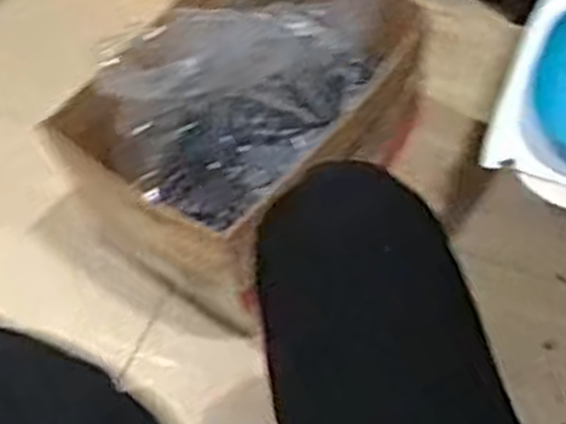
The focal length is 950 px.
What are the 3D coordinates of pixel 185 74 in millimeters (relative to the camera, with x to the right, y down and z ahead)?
(-94, -138, 951)

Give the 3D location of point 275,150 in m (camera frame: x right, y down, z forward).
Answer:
(-0.006, -0.072, 1.091)

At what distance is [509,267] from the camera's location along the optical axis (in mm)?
1150

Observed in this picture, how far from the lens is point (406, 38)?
3.538 feet

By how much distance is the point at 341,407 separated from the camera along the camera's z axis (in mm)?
697

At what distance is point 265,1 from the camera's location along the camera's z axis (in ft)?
3.58

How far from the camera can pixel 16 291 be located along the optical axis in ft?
4.00

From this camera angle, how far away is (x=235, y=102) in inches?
43.51

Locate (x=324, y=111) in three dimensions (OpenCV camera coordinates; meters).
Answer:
(0.053, -0.123, 1.151)

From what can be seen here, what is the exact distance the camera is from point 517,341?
111.1cm

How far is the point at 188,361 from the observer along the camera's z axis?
1130 millimetres

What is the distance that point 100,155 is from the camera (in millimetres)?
1011
